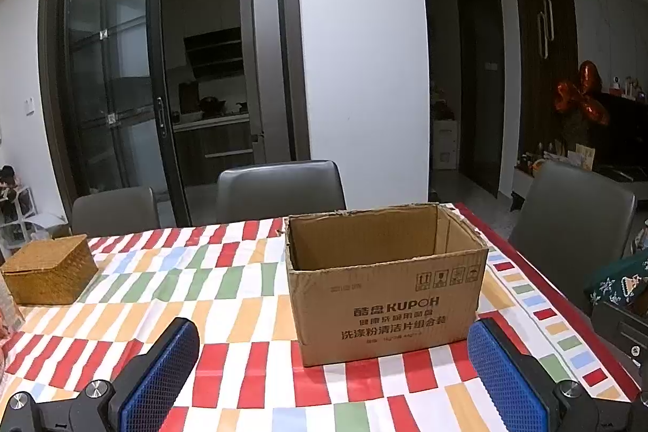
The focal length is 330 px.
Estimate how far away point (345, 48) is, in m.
1.338
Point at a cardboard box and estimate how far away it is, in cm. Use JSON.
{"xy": [379, 282], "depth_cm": 34.5}
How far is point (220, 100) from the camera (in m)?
3.408
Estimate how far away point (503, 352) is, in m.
0.090
